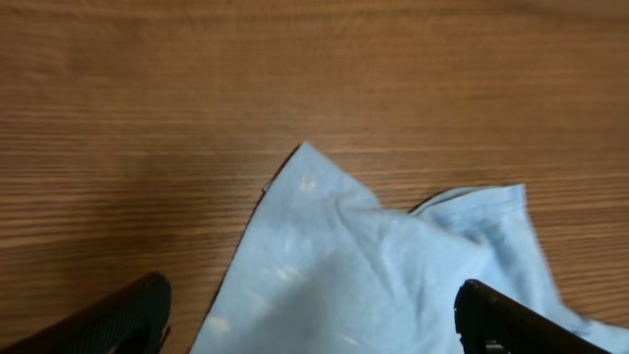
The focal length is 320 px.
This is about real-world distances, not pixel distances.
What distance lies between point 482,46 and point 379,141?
0.118 meters

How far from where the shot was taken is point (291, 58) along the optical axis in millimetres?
196

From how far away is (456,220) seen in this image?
192mm

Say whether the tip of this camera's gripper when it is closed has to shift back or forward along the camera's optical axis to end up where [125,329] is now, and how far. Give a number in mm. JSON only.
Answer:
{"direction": "back", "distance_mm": 21}

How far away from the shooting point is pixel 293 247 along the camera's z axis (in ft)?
0.566

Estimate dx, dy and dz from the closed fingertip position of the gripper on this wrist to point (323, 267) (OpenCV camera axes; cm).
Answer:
(0.5, 1.5, 7.9)

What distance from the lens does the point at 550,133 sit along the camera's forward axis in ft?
0.772

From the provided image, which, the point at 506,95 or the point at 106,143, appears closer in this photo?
the point at 106,143

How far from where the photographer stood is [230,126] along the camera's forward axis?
179 millimetres

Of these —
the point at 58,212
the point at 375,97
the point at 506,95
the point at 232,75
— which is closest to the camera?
the point at 58,212

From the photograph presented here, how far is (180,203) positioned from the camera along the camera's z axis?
16.4 cm

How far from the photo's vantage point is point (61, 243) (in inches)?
5.83

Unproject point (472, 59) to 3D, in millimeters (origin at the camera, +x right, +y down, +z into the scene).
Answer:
(114, -86, 231)

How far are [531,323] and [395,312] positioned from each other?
4.78 inches

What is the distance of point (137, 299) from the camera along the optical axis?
0.078 metres

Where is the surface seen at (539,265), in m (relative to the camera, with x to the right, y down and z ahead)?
(0.142, 0.056, 0.201)

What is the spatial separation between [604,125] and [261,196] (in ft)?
0.900

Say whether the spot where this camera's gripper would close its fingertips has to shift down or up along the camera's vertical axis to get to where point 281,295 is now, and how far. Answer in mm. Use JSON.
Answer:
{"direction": "down", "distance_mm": 28}

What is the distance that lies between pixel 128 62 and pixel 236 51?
59 mm

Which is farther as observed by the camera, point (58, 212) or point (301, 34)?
point (301, 34)

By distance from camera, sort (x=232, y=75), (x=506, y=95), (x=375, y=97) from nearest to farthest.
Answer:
(x=232, y=75)
(x=375, y=97)
(x=506, y=95)

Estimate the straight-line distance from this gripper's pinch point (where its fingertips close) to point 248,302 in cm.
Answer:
8.0

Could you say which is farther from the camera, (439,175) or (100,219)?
(439,175)

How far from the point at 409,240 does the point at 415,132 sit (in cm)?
7.1

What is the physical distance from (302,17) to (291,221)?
130 millimetres

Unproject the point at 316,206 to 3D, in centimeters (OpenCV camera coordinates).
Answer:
(0.1, 1.6, 17.9)

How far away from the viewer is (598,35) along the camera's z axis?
270 mm
